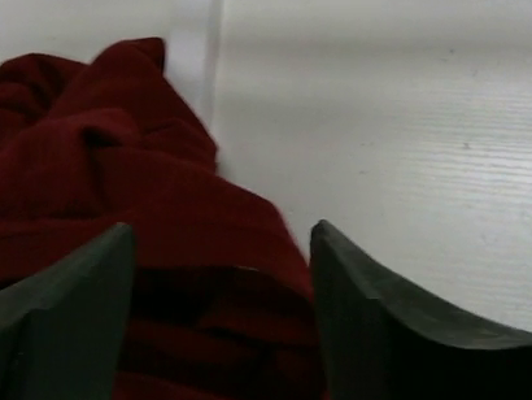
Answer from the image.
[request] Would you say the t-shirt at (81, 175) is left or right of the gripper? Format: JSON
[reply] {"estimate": "left"}
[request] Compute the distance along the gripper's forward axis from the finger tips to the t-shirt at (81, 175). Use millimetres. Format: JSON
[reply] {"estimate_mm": 44}
